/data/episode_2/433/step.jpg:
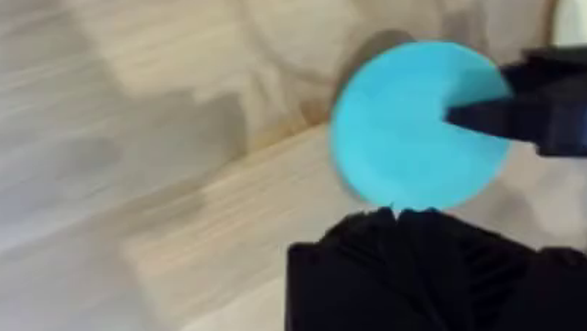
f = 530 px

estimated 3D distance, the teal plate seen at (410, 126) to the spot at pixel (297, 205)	8.9cm
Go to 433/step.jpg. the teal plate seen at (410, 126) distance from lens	34.9cm
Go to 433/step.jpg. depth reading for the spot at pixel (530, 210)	54.0cm
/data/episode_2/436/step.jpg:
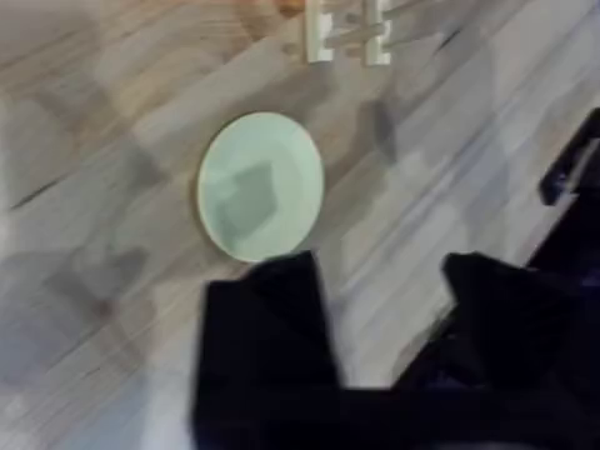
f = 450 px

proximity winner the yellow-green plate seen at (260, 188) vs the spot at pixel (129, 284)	the spot at pixel (129, 284)
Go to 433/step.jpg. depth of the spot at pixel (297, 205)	34.6cm
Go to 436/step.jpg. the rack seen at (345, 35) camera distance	37.5cm
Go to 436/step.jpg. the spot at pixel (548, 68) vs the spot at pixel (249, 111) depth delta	26.0cm
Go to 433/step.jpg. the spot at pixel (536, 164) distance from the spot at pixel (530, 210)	4.9cm
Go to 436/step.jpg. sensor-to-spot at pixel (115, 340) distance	30.1cm
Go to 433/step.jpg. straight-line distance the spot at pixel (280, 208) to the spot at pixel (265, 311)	7.4cm
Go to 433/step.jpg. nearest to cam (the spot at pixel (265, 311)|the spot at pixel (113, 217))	the spot at pixel (113, 217)
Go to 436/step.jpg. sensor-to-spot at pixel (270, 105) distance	35.2cm
